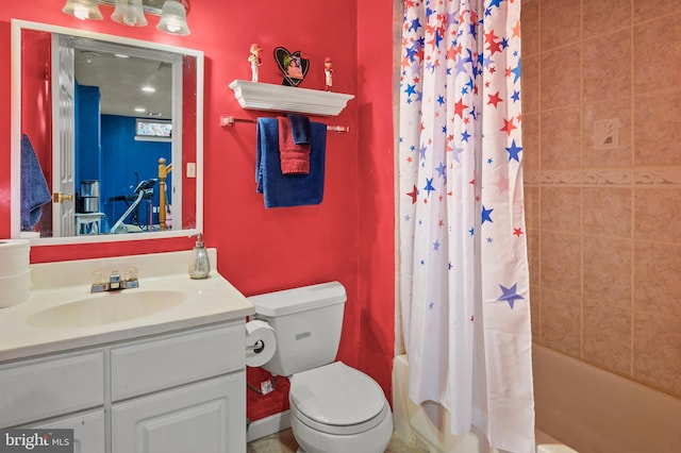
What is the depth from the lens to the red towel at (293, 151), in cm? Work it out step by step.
Opposite edges: (286, 116), (289, 175)
True span parallel to the image plane ~ 27.1 cm
Span in pixels = sqrt((289 - 286)**2 + (175 - 116)**2) = 59 px
Focal length ~ 390 px
Distance from the camera = focal length * true span / span in pixels = 390 * 27.1 / 59 = 179.1 cm
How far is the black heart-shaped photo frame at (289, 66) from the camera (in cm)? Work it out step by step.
Opposite edges: (286, 47), (286, 85)
True span parallel to the image plane ~ 18.5 cm
Span in pixels = 85 - 47 = 38 px
Distance from the camera = focal length * true span / span in pixels = 390 * 18.5 / 38 = 189.9 cm
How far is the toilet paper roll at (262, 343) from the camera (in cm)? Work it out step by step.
Opposite edges: (260, 319), (260, 367)
True span parallel to the image plane ~ 18.8 cm
Span in pixels = 367 - 319 = 48 px
Distance from the camera = focal length * true span / span in pixels = 390 * 18.8 / 48 = 152.8 cm
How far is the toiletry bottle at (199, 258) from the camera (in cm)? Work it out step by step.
Opposite edges: (200, 233), (199, 279)
True span parallel to the image plane ~ 19.8 cm
Span in pixels = sqrt((200 - 199)**2 + (279 - 233)**2) = 46 px
Distance from the camera = focal length * true span / span in pixels = 390 * 19.8 / 46 = 167.9 cm
